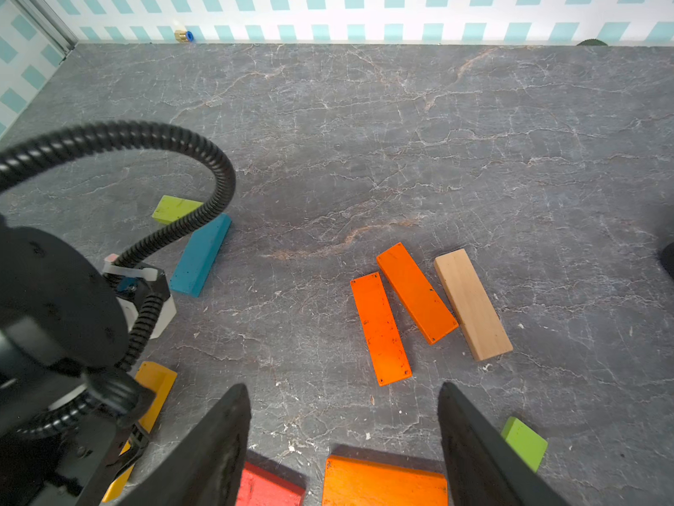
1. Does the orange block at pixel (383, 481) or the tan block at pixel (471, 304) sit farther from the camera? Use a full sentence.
When the orange block at pixel (383, 481) and the tan block at pixel (471, 304) are compared by camera distance, the farther is the tan block.
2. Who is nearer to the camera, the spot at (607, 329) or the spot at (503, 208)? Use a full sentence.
In this photo, of the spot at (607, 329) and the spot at (503, 208), the one closer to the camera is the spot at (607, 329).
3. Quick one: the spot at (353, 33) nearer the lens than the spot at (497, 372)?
no
